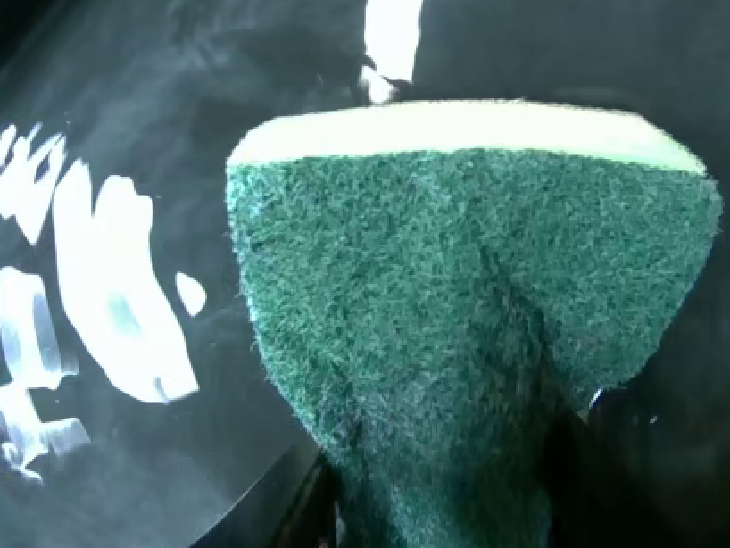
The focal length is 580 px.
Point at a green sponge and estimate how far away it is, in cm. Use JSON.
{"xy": [472, 236], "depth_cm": 6.6}
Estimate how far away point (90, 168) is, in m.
0.100
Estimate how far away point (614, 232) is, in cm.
6.8
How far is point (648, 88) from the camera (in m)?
0.092
